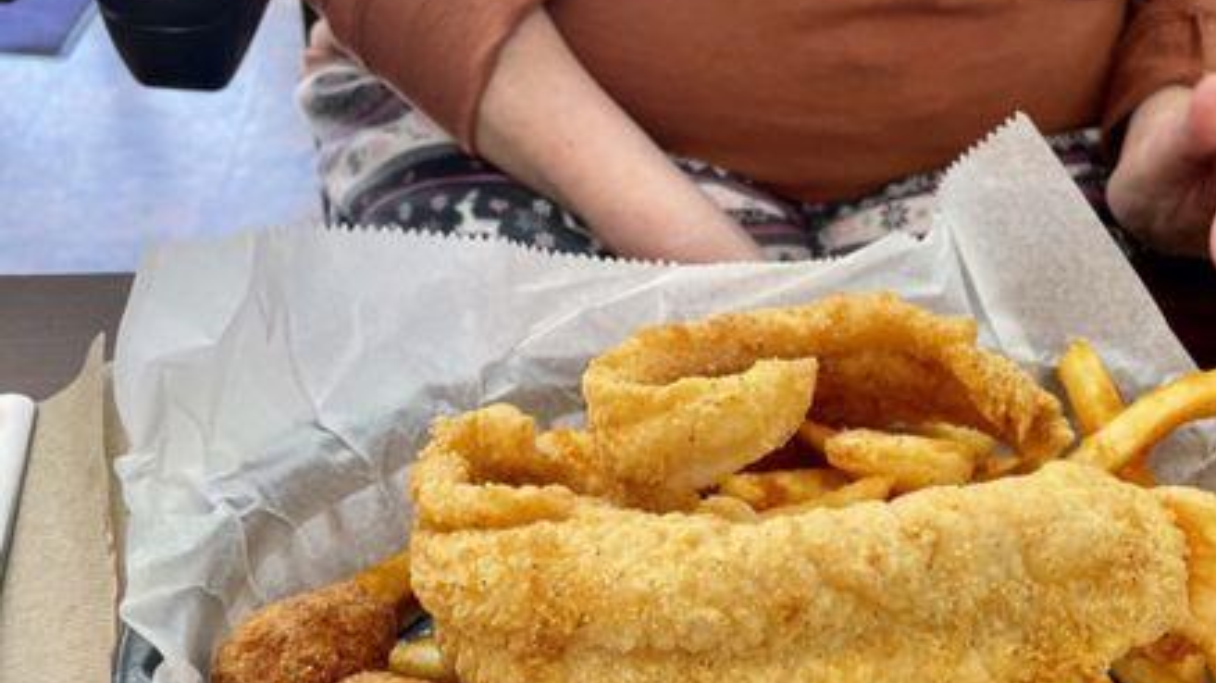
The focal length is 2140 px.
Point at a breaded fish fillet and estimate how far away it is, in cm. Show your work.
Pixel: (806, 609)
Edges: (440, 637), (1184, 581)
Size in pixels = sqrt((1184 - 440)^2 + (637 - 581)^2) = 746 px
Actual size ≈ 16.4 cm
Distance = focal length * actual size / size in pixels = 2140 * 16.4 / 746 = 47.0 cm
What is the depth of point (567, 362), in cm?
58.9
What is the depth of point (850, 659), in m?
0.469
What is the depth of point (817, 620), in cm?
46.7
